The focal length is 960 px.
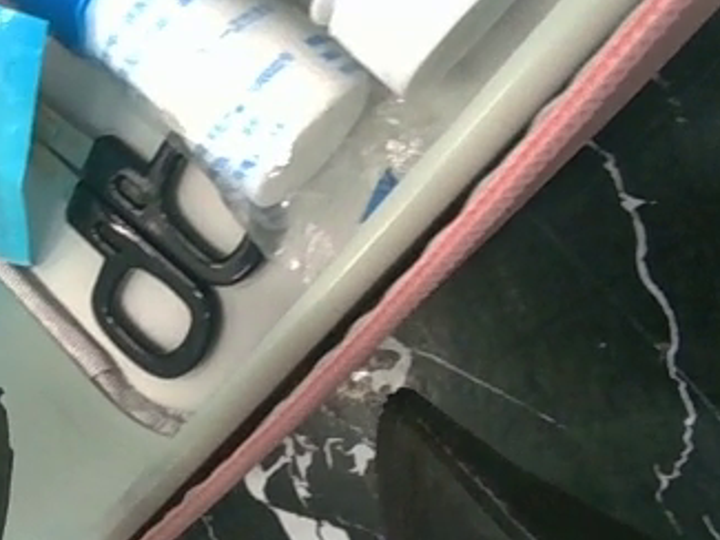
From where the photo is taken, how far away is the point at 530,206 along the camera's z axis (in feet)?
0.611

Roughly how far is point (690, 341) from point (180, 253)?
0.103m

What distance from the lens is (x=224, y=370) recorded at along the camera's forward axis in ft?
0.715

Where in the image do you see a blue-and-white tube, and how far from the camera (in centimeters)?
[171,14], 16.1 centimeters

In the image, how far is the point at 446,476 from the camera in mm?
108

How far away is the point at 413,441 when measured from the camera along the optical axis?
12.2cm

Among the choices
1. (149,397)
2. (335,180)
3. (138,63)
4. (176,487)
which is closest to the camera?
(176,487)

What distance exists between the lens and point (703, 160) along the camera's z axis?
0.171 metres

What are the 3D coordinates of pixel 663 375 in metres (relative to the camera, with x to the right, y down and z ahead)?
(0.054, 0.019, 0.186)

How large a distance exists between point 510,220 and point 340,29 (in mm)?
57

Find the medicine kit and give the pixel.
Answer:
[592, 102]

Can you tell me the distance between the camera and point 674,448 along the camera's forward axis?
18.9 centimetres

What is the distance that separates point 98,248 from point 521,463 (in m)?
0.104

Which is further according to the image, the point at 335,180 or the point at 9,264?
the point at 9,264

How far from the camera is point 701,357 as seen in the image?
0.597ft

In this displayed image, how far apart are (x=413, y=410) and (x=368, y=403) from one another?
8.0cm

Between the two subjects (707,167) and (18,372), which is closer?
(707,167)

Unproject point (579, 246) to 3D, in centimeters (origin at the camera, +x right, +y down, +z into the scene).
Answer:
(3.9, -0.4, 18.5)

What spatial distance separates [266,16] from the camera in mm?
161
